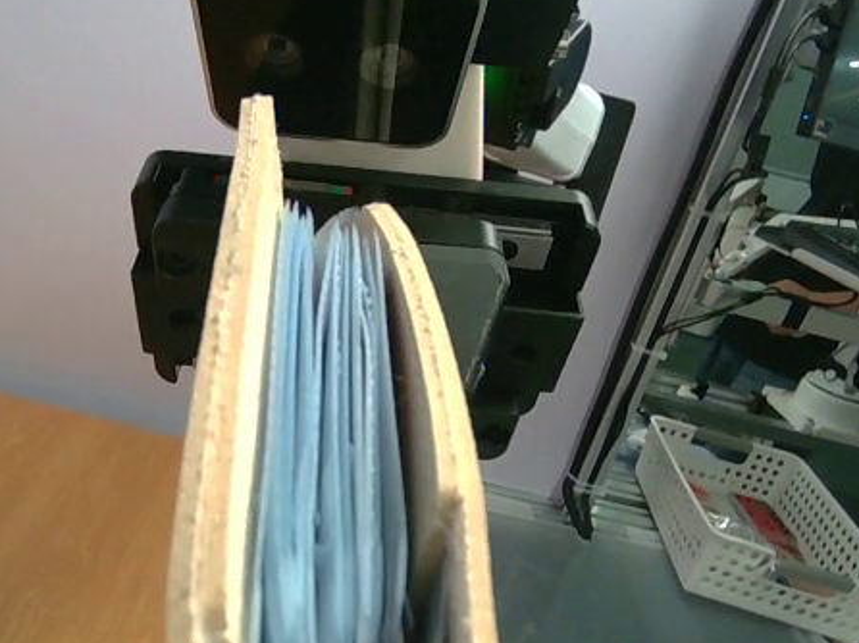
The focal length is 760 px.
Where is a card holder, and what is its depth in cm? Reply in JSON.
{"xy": [309, 305], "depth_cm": 8.4}
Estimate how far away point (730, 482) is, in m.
1.029
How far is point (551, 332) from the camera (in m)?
0.180
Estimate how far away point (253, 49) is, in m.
0.129
